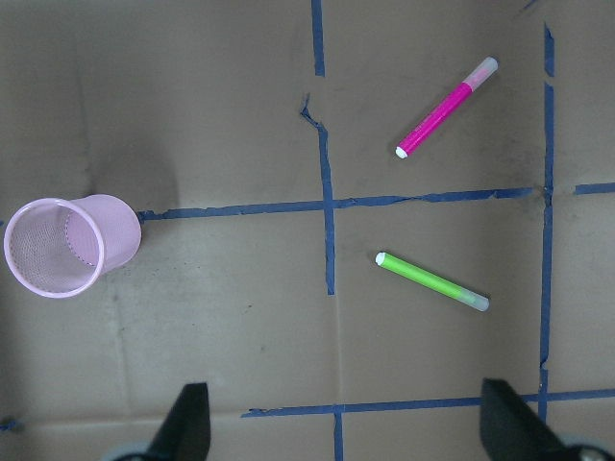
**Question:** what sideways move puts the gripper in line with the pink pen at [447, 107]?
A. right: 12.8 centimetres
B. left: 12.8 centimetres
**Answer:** A

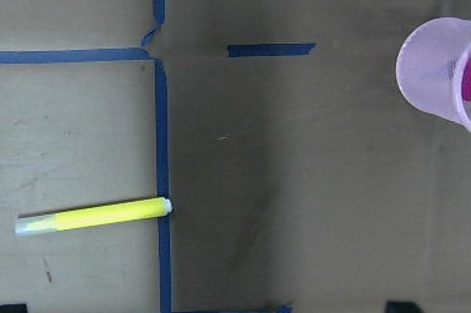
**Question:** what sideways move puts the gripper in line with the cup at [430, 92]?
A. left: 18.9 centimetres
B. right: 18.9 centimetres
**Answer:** B

